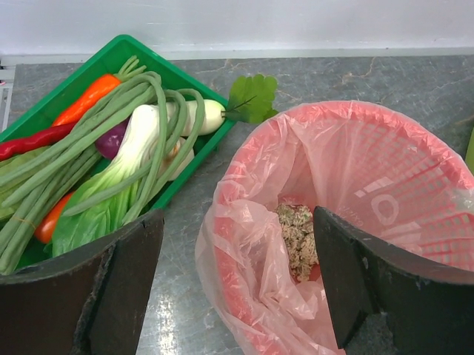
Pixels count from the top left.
### Which way, right or left, should the pink bag @ x=354, y=158 be shifted to be centred horizontally in the image?
Left.

### which direction does the green tray @ x=107, y=61 need to be dragged to reach the pink bag @ x=354, y=158, right or left?
Right.

### Moving 3 inches along the pointing direction, do the gripper's fingertips overshoot the pink bag @ x=354, y=158? Answer yes or no.
No.

